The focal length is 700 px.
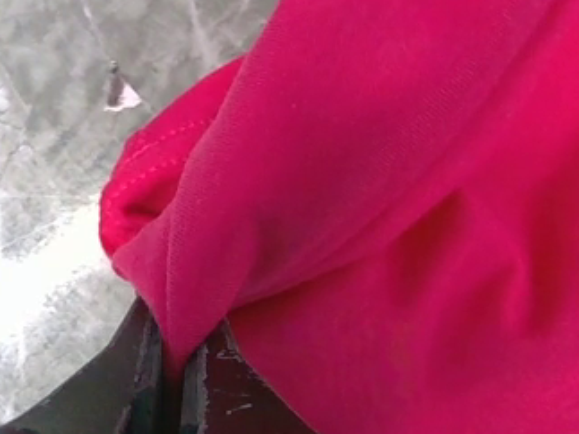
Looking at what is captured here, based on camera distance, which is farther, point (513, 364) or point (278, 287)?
point (513, 364)

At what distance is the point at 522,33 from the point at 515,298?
0.064 m

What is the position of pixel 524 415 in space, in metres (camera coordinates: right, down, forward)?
(0.056, 0.048, 0.175)

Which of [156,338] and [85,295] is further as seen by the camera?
[85,295]

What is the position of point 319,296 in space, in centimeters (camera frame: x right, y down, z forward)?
(0.7, 1.9, 17.0)

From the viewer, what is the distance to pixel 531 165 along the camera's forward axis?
0.596 feet

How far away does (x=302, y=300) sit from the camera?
16.9 cm

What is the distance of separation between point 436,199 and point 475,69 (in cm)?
3.8

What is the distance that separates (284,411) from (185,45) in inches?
5.18

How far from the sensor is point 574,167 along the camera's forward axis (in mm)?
182

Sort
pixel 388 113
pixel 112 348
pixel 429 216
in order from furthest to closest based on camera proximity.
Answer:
pixel 429 216 → pixel 388 113 → pixel 112 348

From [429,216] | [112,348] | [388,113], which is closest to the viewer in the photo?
[112,348]

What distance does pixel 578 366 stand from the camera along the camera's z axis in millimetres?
175

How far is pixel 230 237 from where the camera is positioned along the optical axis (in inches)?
5.10

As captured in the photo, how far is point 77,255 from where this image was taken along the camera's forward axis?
192 millimetres

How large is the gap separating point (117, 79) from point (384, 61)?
0.085 meters

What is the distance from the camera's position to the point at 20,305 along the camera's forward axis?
19.1 cm

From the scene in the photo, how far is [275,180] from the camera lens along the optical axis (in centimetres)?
13.3

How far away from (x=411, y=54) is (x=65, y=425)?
0.314ft

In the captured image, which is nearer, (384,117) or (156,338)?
(156,338)

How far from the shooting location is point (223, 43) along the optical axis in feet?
0.639

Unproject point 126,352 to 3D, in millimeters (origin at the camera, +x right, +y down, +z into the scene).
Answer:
(-25, 21, 106)

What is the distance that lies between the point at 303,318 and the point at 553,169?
73mm
